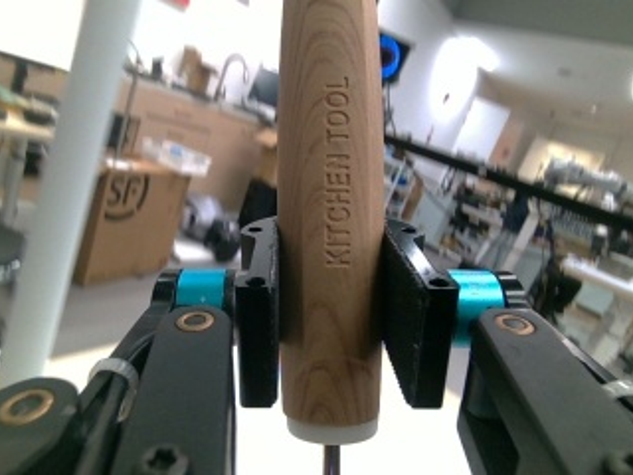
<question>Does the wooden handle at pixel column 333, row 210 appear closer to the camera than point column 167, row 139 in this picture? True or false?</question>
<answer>True.</answer>
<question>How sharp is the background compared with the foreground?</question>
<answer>Blurry, while the foreground is sharper</answer>
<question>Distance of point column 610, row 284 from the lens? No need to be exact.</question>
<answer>2.6 meters.</answer>
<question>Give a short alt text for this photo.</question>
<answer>Robot gripper holding a wooden-handled kitchen tool</answer>
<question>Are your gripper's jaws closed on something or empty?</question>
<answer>They are closed on a wooden handle.</answer>
